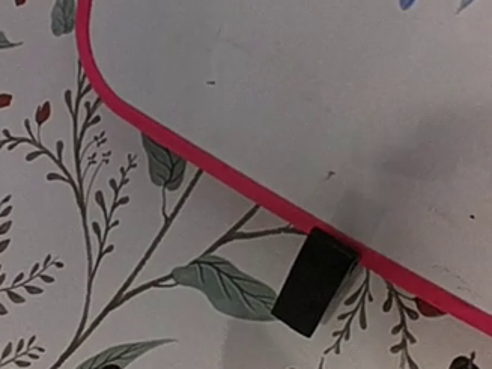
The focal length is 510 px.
In this shot, the vertical image direction of the small black clip with respect to the Whiteboard at pixel (437, 2) is down.
The photo shows the small black clip, relative to the Whiteboard at pixel (437, 2), on the left.
